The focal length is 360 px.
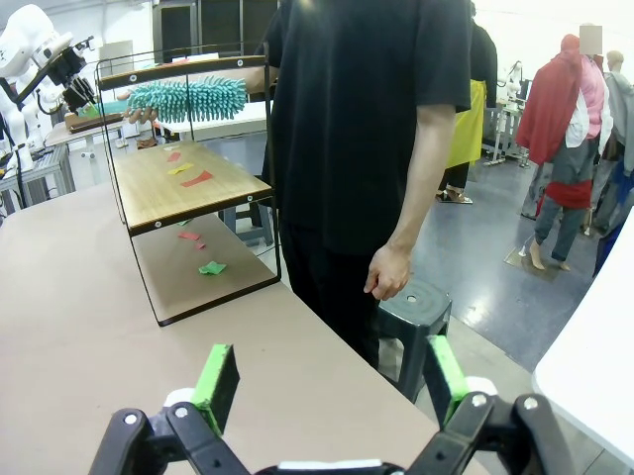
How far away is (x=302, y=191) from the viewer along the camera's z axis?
74.3 cm

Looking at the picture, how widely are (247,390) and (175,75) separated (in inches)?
14.39

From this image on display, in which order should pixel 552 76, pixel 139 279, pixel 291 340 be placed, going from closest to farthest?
pixel 291 340 < pixel 139 279 < pixel 552 76

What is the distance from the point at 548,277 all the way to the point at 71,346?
2.407m

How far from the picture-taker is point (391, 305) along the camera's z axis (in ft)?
4.013

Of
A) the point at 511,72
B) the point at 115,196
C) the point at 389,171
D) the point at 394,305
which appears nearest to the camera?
the point at 389,171

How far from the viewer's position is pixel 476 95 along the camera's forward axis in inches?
101.08

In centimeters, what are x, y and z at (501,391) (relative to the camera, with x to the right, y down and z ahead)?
(77.2, 60.8, 127.3)

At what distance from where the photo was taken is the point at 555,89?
158.5cm

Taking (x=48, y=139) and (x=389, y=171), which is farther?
(x=48, y=139)

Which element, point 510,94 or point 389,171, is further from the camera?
point 510,94

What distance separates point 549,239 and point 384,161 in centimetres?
247.2

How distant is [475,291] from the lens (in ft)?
6.242

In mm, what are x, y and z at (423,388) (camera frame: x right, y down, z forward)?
(429, 574, 1323)

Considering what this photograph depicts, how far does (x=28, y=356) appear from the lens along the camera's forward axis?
39.3cm

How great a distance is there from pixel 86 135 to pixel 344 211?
2035 millimetres

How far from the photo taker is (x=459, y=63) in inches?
19.58

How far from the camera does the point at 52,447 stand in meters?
0.282

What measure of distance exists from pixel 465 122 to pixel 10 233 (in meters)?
3.042

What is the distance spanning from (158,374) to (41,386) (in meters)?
0.184

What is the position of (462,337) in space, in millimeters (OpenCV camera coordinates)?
(692, 438, 1576)

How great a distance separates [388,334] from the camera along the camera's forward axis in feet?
4.074

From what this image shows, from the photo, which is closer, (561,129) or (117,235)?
(117,235)
